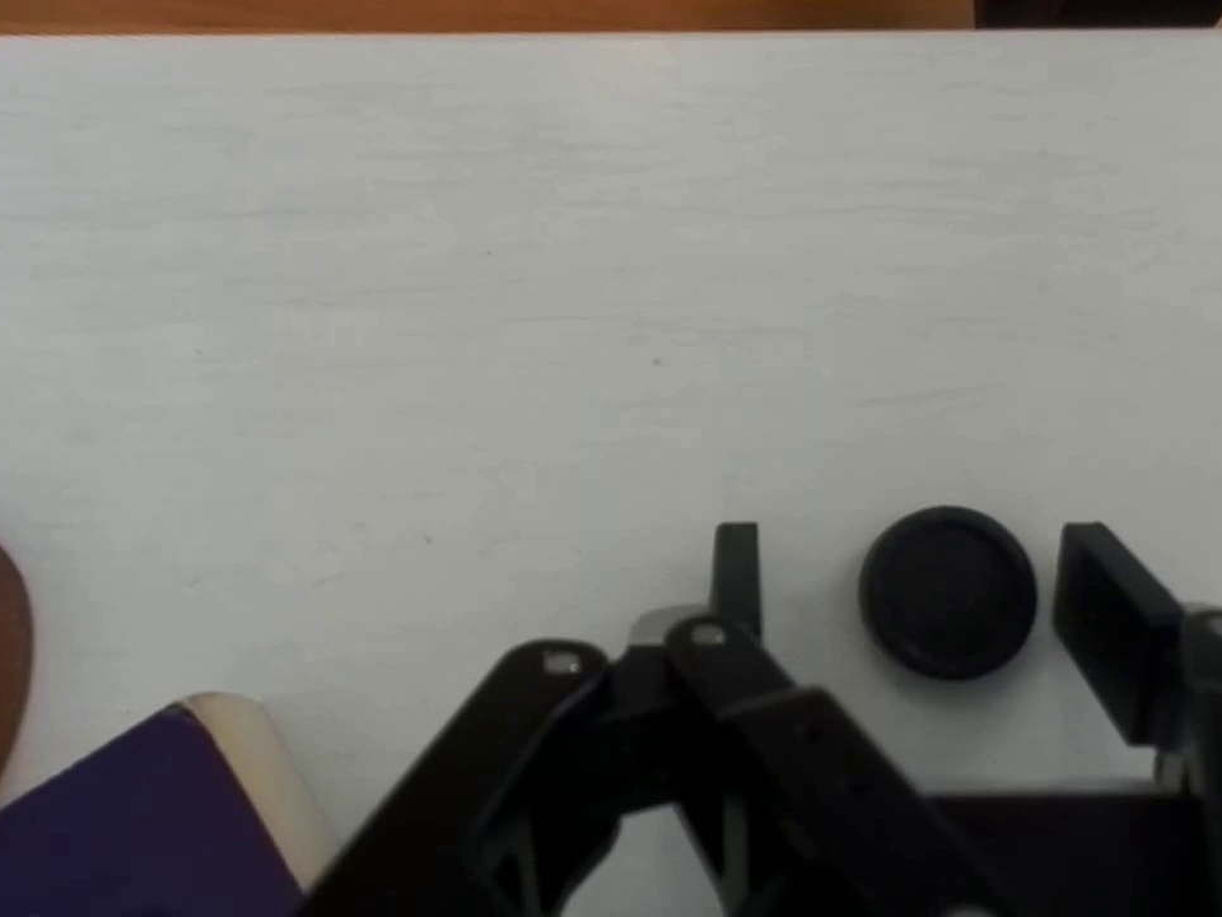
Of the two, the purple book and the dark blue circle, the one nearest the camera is the purple book.
